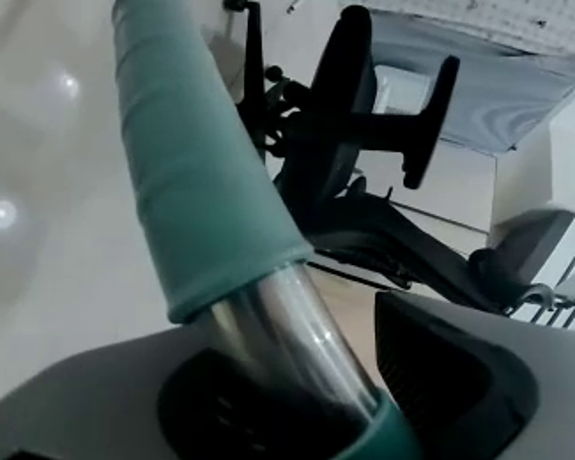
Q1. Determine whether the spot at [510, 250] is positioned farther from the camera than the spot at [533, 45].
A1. yes

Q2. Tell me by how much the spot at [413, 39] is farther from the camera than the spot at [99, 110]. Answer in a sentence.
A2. The spot at [413, 39] is farther from the camera than the spot at [99, 110] by 856 mm.

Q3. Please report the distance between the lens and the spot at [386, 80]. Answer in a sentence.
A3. The camera sees the spot at [386, 80] at a depth of 1632 mm.

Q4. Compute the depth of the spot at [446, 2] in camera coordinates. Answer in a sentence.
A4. The depth of the spot at [446, 2] is 990 mm.

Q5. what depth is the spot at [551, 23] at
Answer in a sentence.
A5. The spot at [551, 23] is at a depth of 745 mm.

